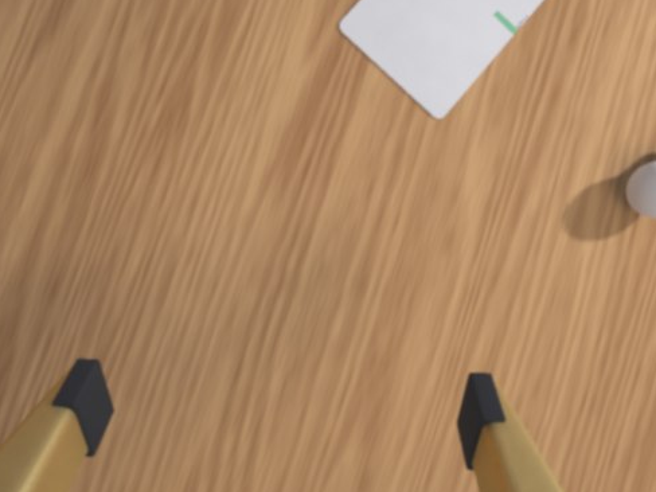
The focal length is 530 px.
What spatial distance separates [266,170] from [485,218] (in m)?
0.088

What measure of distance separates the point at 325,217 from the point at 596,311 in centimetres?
11.7

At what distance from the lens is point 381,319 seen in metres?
0.201

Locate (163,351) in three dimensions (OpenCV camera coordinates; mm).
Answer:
(-59, 38, 188)

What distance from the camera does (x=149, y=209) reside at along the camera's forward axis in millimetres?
190

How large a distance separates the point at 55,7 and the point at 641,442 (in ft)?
0.922

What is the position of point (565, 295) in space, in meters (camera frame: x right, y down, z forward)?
(0.096, 0.020, 0.212)

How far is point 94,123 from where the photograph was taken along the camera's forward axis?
0.617 feet

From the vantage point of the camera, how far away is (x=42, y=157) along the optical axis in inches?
7.28

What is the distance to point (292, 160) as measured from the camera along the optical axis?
198 millimetres

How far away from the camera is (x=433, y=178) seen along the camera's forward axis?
206 millimetres

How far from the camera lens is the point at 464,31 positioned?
20.9 cm

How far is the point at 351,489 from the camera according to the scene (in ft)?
0.644

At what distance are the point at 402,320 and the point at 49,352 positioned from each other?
12.8 centimetres
